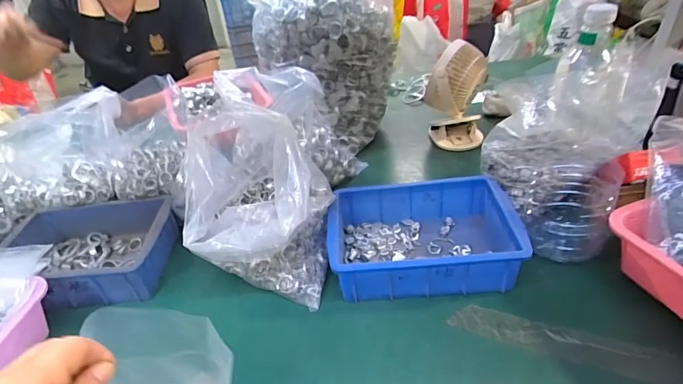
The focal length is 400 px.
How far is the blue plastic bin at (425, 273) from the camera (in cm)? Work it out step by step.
Endpoints: (326, 247), (527, 233)
Physical size ~ 28.4 cm
Apparent size = sqrt((527 - 326)**2 + (247 - 233)**2) = 201 px
Depth = focal length * physical size / apparent size = 400 * 28.4 / 201 = 56.5 cm
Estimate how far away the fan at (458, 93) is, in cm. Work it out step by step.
Endpoints: (458, 39), (452, 151)
Physical size ~ 21.8 cm
Apparent size = sqrt((458 - 452)**2 + (151 - 39)**2) = 112 px
Depth = focal length * physical size / apparent size = 400 * 21.8 / 112 = 77.9 cm
